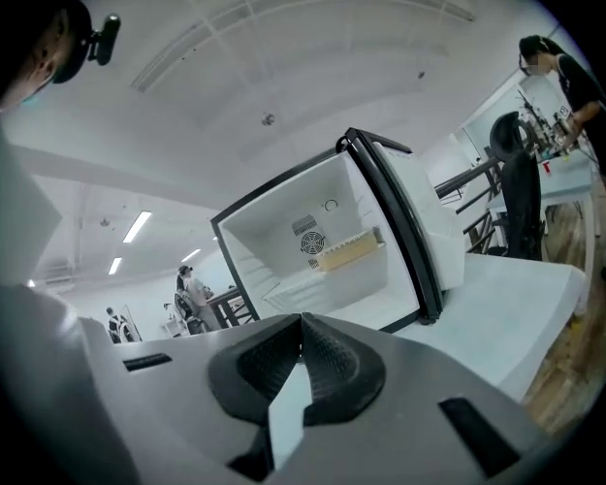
Of the tan container at <349, 249> and the point at <307, 296>, which lies nearer to the camera?
the tan container at <349, 249>
For this image, determine the depth of the point at <353, 207>.
41.8 centimetres
Where along the depth axis is the point at <269, 272>, counting from the camera?
48.3 centimetres
What depth would a depth sensor at the camera report for the point at <418, 147>?
291.1 centimetres
Say which is nearer to the lens: the point at <379, 302> or the point at <382, 155>.
the point at <382, 155>
